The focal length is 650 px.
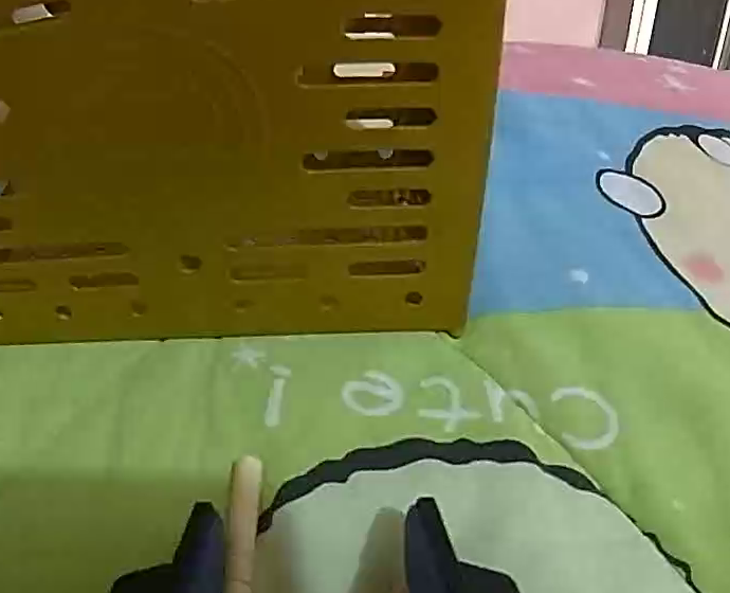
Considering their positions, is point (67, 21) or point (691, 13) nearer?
point (67, 21)

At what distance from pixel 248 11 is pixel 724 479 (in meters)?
0.15

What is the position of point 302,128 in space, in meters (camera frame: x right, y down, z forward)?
(-0.013, -0.037, 0.139)

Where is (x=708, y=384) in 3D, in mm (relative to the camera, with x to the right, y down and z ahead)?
(95, 22, 161)

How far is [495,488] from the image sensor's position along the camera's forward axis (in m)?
0.14

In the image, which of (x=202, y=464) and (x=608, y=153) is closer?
(x=202, y=464)

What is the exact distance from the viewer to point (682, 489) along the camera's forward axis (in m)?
0.14

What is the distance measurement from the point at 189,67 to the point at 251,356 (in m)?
0.08

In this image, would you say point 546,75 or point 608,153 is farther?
point 546,75

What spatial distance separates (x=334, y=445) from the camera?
14.8 cm

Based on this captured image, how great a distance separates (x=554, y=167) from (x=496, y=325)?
0.08 meters

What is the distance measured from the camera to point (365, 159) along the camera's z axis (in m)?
0.15

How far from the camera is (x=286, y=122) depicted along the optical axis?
0.450 ft

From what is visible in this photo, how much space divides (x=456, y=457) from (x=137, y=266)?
9.2 centimetres

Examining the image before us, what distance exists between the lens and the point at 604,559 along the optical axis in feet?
0.41

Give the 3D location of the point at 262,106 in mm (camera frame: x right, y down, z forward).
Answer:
(-21, -41, 134)

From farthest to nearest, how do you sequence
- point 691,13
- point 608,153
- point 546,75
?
point 691,13
point 546,75
point 608,153

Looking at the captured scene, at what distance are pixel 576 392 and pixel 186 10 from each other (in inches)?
5.03

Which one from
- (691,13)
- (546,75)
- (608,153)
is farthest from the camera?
(691,13)

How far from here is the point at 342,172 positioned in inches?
5.78

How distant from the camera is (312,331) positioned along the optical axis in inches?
7.00

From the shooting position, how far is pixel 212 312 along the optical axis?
0.560 feet

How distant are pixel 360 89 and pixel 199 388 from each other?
3.28 inches
